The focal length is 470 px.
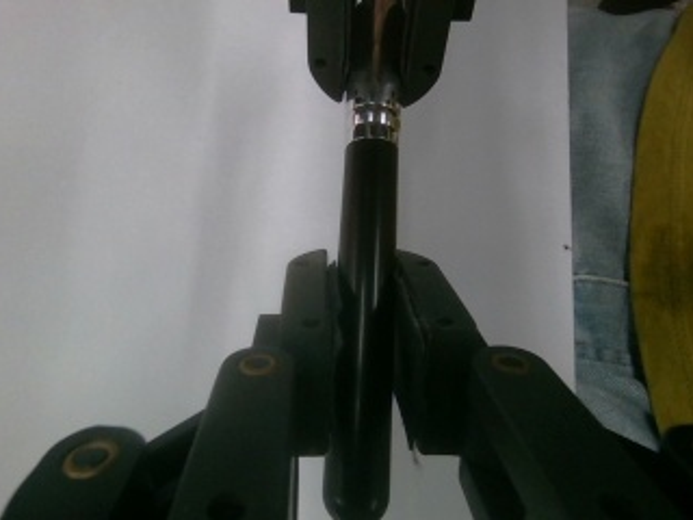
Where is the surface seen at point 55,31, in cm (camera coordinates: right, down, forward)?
(-11.5, -9.1, 17.7)

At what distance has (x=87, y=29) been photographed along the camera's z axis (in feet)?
0.588

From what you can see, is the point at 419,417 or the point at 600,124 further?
the point at 600,124

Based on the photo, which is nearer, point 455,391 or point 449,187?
point 455,391

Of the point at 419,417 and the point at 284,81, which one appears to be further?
the point at 284,81

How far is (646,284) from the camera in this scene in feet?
0.739

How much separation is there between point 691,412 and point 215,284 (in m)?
0.213

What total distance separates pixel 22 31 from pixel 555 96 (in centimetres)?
21.5

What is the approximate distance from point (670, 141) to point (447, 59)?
12.3 cm

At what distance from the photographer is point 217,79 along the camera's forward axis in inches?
7.15

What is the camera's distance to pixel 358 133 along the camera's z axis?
0.312ft

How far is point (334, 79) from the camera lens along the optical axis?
0.095 metres

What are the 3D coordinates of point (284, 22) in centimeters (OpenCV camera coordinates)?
(-2.6, -9.7, 19.1)

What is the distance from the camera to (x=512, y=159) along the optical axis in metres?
0.189

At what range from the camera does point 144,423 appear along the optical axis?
0.152 m

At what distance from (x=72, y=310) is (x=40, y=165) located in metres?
0.056

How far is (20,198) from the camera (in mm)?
162

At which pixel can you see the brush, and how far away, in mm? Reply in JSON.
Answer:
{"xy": [367, 217], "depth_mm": 92}
